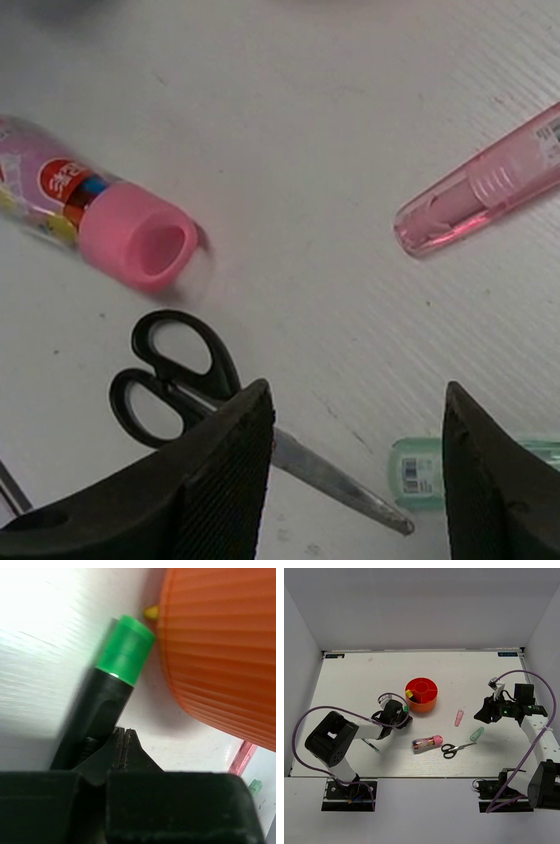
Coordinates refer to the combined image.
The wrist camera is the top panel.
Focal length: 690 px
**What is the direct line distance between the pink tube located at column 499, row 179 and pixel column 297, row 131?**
10.1 cm

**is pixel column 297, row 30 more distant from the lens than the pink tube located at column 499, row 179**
yes

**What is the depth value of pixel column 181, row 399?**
32.5 cm

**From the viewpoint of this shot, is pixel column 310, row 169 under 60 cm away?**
yes

